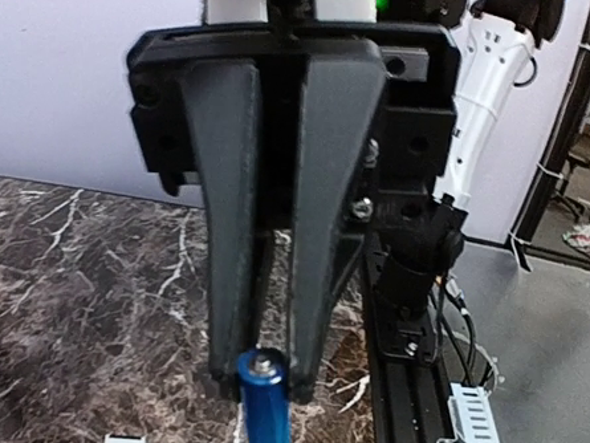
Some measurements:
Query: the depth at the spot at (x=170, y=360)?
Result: 38.7 cm
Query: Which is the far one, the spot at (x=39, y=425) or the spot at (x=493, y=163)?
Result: the spot at (x=493, y=163)
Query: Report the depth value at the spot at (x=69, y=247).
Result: 50.1 cm
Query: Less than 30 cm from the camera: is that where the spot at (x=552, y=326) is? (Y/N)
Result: N
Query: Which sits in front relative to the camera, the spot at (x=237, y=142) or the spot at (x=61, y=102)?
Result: the spot at (x=237, y=142)
